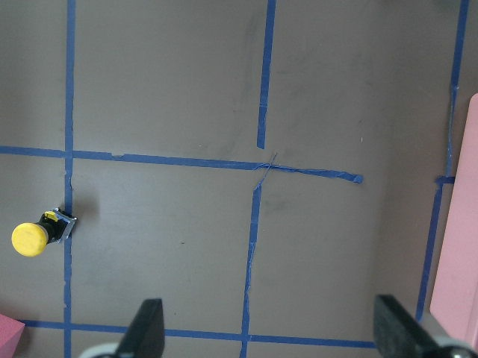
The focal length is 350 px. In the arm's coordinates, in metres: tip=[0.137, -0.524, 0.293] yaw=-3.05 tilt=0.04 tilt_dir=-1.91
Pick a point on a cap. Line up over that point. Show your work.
Cap: at (28, 236)
Spot straight below the gripper: (248, 208)
Offset right in the picture ~ -0.243 m
Offset up in the picture ~ -0.015 m
Picture right, in the arm's axes = (cos(yaw), sin(yaw)) = (cos(-3.05), sin(-3.05)) = (-0.996, -0.091)
Picture up, in the arm's axes = (-sin(yaw), cos(yaw)) = (0.091, -0.996)
Move = offset right * picture right + offset up * picture up = -0.243 * (-0.996, -0.091) + (-0.015) * (0.091, -0.996) = (0.241, 0.037) m
Target = tip + move = (0.137, -0.524) + (0.241, 0.037) = (0.378, -0.487) m
Length of the move = sqrt(0.241**2 + 0.037**2) = 0.244 m
Lined up to begin with (within 0.02 m)? 0.244 >= 0.02, so no
